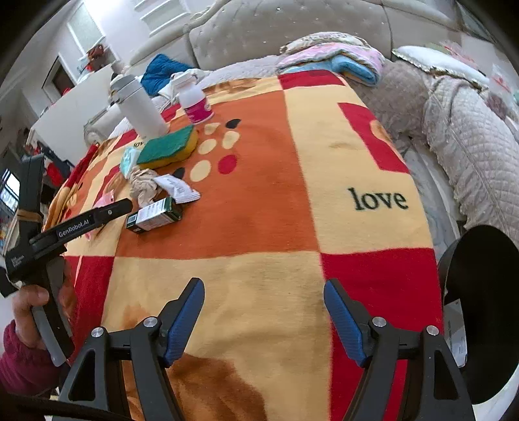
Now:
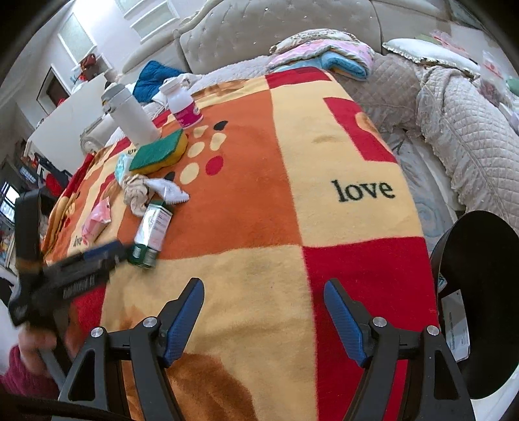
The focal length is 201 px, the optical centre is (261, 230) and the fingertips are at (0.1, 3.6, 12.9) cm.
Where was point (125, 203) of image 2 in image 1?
[132, 196]
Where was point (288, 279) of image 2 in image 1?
[306, 286]
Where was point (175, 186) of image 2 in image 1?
[185, 185]
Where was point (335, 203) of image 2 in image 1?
[352, 211]
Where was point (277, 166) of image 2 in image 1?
[294, 170]
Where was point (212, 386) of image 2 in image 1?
[224, 391]
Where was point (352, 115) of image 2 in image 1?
[367, 122]
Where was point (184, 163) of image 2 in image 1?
[194, 160]
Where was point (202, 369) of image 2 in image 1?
[213, 373]
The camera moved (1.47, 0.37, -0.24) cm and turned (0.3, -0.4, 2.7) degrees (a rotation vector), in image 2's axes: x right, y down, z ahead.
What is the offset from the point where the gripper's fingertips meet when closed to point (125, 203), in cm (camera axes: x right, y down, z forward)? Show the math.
In image 1: (132, 196)
Lens distortion: too large to triangulate
Depth by eye ~ 24.5 cm
Right of the camera ~ -20.0 cm
Down from the camera ~ -4.0 cm
From the fingertips = (right, down, depth) - fingertips = (-20.0, -4.0, 24.5) - (0.1, 3.6, 12.9) = (-20.1, -7.6, 11.6) cm
If I closed now, would that point be between the fingertips? no
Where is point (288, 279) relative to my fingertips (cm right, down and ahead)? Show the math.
In image 1: (306, 286)
Lens distortion: too large to triangulate
Depth by eye ~ 13.4 cm
Right of the camera ~ 1.9 cm
Down from the camera ~ 3.4 cm
From the fingertips = (right, down, depth) - fingertips = (1.9, 3.4, 13.4) - (0.1, 3.6, 12.9) = (1.8, -0.2, 0.5) cm
If I closed now, would that point be between the fingertips? maybe
